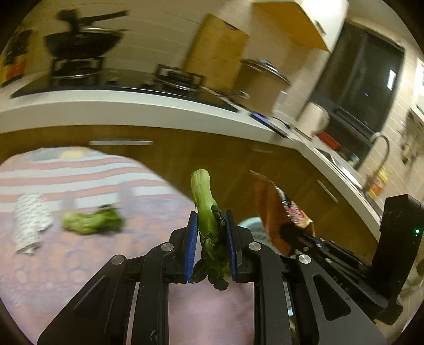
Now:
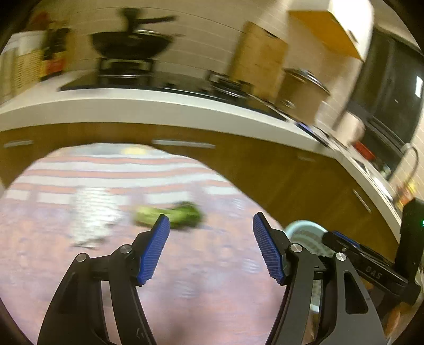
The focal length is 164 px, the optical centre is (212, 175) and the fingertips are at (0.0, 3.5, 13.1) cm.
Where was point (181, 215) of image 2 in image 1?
[101, 220]
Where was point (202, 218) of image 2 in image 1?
[124, 222]
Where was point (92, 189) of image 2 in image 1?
[29, 196]
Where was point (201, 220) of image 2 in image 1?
[122, 224]
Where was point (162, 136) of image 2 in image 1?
[104, 136]
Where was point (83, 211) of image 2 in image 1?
[21, 219]
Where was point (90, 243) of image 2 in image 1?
[27, 249]
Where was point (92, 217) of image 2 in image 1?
[27, 224]
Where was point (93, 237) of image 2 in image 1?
[28, 244]
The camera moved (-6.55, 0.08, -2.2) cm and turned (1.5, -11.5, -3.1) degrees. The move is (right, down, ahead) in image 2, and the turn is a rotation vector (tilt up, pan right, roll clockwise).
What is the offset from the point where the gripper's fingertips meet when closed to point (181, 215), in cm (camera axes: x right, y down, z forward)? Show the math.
Same point in image 1: (101, 220)
Lens distortion: too large to triangulate
Estimated depth ~ 20.6 cm
Right of the camera ~ -4.0 cm
Down from the camera ~ 5.2 cm
From the fingertips = (right, down, depth) - fingertips = (-4.0, 5.2, 20.6) - (0.0, 3.5, 13.1) = (-4.0, 1.7, 7.5) cm
Between the fingers? no
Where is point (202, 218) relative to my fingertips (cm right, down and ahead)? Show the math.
Same point in image 1: (124, 222)
Lens distortion: too large to triangulate
Estimated depth ~ 23.9 cm
Right of the camera ~ -1.4 cm
Down from the camera ~ 6.5 cm
From the fingertips = (right, down, depth) - fingertips = (-1.4, 6.5, 23.9) - (0.0, 3.5, 13.1) = (-1.4, 3.0, 10.8) cm
Between the fingers? no
